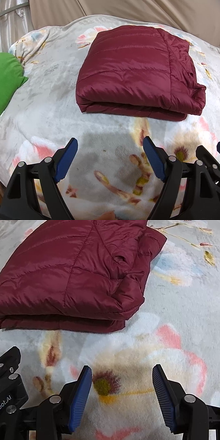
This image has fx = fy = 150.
I need to know which of the spot at pixel 103,231 and the spot at pixel 104,313 is farther from the camera.
Options: the spot at pixel 104,313 | the spot at pixel 103,231
Answer: the spot at pixel 103,231
Depth-wise, the spot at pixel 209,322 or the spot at pixel 156,405: which comes first?
Options: the spot at pixel 156,405 | the spot at pixel 209,322
Answer: the spot at pixel 156,405
Please tell me whether the spot at pixel 164,240 or the blanket at pixel 208,313 is farther from the camera.
Options: the spot at pixel 164,240 | the blanket at pixel 208,313
Answer: the spot at pixel 164,240
From the camera's point of view, which is nearer: the spot at pixel 56,268 or the spot at pixel 52,329?
Options: the spot at pixel 52,329 | the spot at pixel 56,268
Answer: the spot at pixel 56,268
How distant is the spot at pixel 104,313 from the spot at pixel 103,231?
Options: 82 mm | 209 mm | 335 mm | 131 mm
Answer: 131 mm
Tell me how far it is between the spot at pixel 164,240 and the blanket at pixel 208,313.
Options: 329 mm | 165 mm | 83 mm
Answer: 165 mm
